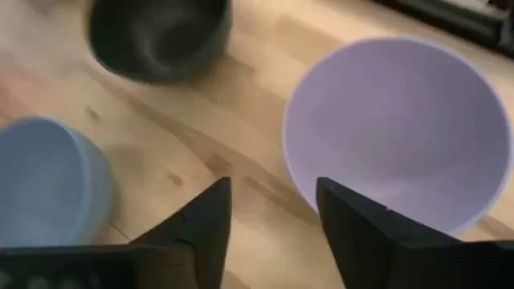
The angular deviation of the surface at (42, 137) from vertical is 31 deg.
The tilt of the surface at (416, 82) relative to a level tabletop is 54 deg.
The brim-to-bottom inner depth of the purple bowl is 2.5 inches.
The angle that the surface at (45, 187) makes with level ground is 17 deg.
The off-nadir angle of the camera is 14 deg.
